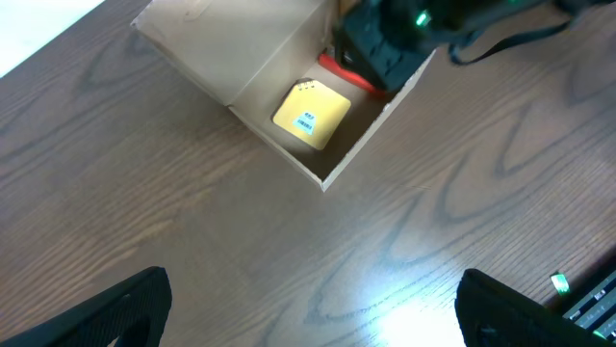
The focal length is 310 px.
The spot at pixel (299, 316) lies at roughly 39.8 cm from the camera.
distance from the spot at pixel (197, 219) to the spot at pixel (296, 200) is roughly 13.8 cm
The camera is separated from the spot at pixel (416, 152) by 41.8 cm.
